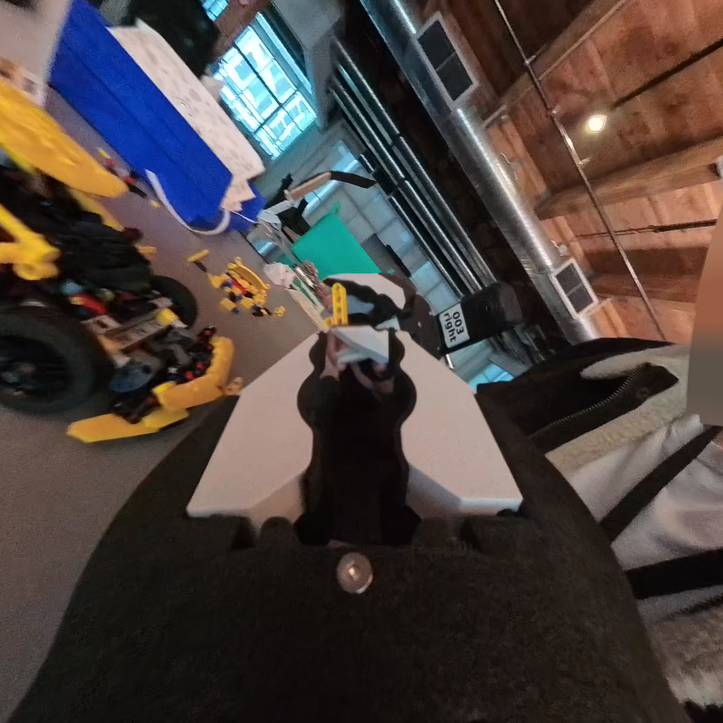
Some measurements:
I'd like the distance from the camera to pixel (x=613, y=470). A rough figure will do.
approximately 25 cm
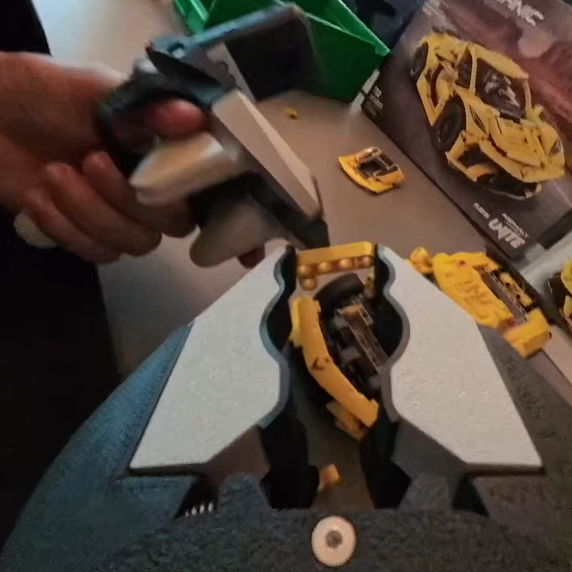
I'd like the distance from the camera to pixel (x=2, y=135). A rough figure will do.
approximately 20 cm
